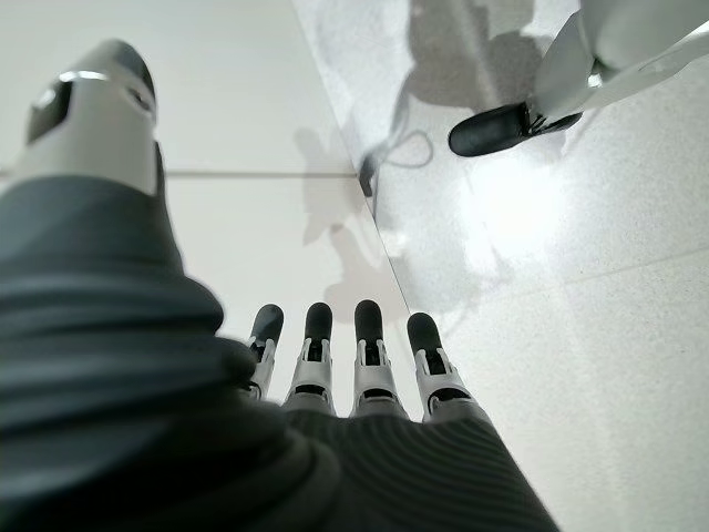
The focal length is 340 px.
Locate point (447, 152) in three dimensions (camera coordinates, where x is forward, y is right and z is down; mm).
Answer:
(585, 192, -152)

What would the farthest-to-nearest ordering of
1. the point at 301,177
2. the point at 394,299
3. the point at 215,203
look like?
the point at 394,299 → the point at 301,177 → the point at 215,203

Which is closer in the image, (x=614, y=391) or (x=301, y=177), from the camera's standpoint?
(x=301, y=177)

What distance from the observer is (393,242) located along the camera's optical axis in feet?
2.059

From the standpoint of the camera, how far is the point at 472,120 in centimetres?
54.0

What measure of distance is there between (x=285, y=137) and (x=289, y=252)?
130 millimetres

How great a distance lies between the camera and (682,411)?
0.562m

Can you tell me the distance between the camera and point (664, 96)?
0.505m

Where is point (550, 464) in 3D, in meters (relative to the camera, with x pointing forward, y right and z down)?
(0.609, 0.370, 0.375)

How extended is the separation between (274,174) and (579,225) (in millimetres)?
511

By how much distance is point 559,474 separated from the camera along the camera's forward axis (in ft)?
1.990

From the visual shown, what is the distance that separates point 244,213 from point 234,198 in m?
0.011

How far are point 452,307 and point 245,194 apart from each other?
19.27 inches

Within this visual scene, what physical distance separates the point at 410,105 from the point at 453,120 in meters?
0.074

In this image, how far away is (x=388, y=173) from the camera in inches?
24.07

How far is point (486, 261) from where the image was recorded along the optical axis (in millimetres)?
596

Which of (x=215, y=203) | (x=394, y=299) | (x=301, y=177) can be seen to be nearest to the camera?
(x=215, y=203)

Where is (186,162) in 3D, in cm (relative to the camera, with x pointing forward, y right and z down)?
(19.3, -7.9, -4.4)

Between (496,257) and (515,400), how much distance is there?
0.248 meters

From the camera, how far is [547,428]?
1.977 feet

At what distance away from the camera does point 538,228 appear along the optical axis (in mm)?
571

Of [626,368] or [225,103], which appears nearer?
[225,103]
